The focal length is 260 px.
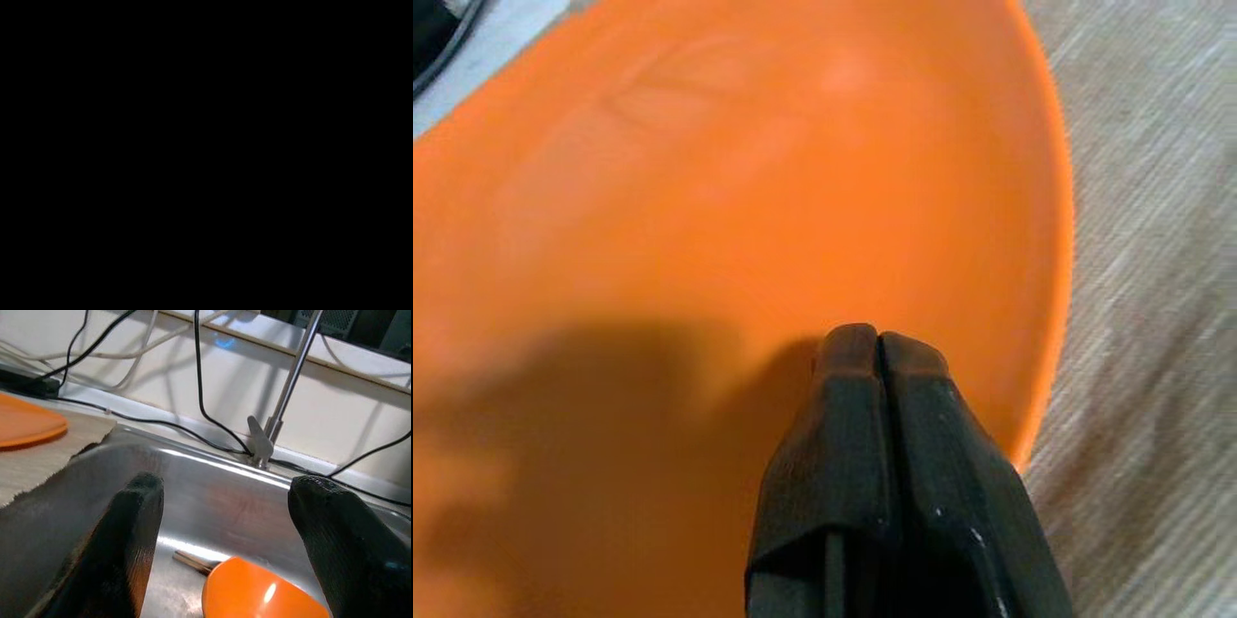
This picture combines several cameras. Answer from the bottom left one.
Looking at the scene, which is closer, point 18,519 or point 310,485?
point 310,485

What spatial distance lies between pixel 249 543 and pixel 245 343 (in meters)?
0.358

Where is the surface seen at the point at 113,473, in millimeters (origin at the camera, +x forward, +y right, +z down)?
(367, -131, 19)

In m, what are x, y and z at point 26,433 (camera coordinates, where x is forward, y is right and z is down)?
(0.266, -0.186, -0.029)

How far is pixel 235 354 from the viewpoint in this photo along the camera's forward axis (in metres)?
0.471

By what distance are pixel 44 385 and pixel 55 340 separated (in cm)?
9.4

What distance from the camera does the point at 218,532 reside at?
451mm

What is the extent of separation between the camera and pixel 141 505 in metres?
0.073

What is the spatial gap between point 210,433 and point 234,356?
0.490ft

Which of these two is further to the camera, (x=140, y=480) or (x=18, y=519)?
(x=18, y=519)

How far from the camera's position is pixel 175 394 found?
500 mm

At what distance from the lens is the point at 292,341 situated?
1.410 ft

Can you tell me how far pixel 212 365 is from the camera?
47.9 cm

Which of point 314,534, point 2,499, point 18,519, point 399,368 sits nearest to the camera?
point 314,534

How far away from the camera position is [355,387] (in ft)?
1.552

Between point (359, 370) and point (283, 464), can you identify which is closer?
point (359, 370)

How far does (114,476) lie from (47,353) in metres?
0.300

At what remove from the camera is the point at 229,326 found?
430 millimetres

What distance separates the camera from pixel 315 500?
82 mm

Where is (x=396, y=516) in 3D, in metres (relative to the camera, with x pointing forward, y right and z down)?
(0.431, 0.323, 0.095)

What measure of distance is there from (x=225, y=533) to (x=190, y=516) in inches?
2.73

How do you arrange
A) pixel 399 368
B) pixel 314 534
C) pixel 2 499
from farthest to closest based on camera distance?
1. pixel 399 368
2. pixel 2 499
3. pixel 314 534

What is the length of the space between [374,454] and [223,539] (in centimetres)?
34.8
